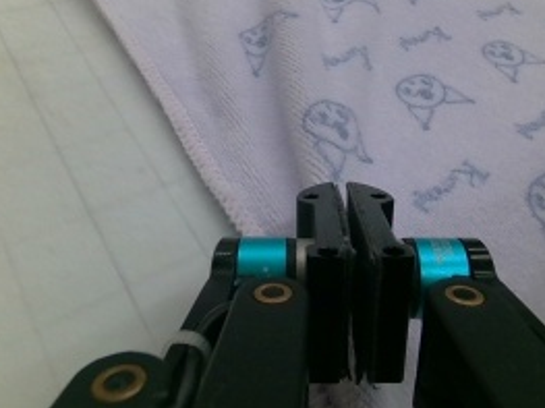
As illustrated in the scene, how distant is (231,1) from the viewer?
181mm

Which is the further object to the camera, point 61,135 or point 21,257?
point 61,135

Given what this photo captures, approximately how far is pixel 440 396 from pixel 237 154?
0.081m

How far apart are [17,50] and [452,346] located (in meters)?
0.159

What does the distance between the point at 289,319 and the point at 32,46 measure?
5.54 inches

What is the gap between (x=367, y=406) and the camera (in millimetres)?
85

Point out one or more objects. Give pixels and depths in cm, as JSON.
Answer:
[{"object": "mat", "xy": [13, 179], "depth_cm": 12.3}, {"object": "towel", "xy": [436, 67], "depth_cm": 18.1}]

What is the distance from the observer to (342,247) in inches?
3.15

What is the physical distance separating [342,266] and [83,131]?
0.095 metres

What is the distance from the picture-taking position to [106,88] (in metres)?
0.147

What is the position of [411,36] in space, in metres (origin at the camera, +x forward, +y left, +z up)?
(0.191, -0.060, 0.073)

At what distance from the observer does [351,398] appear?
86mm

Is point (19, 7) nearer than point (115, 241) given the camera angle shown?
No

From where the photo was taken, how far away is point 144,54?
0.512 feet

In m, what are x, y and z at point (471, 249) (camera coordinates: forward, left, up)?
(0.080, -0.036, -0.008)

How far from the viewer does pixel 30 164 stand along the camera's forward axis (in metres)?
0.126

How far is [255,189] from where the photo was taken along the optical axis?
0.117 meters

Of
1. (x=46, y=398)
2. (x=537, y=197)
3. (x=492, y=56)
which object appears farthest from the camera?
(x=492, y=56)
